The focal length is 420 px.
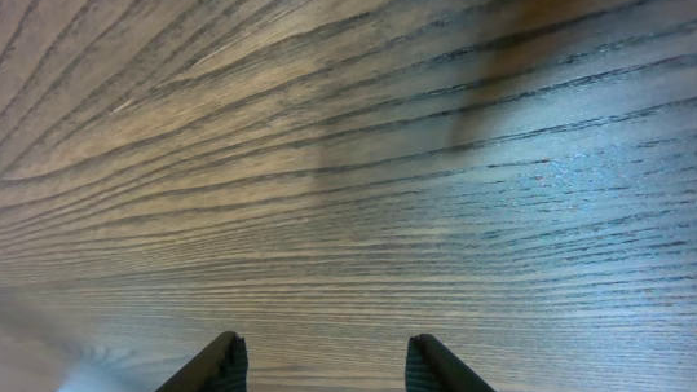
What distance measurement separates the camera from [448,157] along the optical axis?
10.2cm

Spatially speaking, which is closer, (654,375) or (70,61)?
(70,61)

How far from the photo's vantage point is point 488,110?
9.1 cm

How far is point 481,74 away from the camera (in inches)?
3.38

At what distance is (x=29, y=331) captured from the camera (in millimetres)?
420

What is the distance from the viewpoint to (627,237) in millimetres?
104

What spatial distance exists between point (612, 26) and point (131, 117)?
0.124 m

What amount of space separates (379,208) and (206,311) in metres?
0.141

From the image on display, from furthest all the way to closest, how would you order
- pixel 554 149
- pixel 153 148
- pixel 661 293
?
pixel 153 148
pixel 661 293
pixel 554 149

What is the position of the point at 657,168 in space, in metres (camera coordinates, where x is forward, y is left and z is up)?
(0.089, -0.063, 0.006)

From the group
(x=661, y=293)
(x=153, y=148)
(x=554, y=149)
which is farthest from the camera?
(x=153, y=148)

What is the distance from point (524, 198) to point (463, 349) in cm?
8.5

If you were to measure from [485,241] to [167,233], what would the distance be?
0.414 ft

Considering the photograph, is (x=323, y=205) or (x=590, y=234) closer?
(x=590, y=234)

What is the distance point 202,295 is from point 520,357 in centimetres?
14.6

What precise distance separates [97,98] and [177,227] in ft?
0.195

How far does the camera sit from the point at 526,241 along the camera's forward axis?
11.4 cm

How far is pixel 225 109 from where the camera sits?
0.113m

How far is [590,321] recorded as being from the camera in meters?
0.130

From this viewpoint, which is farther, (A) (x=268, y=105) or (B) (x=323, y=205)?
(B) (x=323, y=205)

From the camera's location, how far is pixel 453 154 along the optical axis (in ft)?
0.333

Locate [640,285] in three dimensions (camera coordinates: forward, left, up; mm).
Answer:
(113, -77, -23)

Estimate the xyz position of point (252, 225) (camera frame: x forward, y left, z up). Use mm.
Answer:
(148, 34, -11)
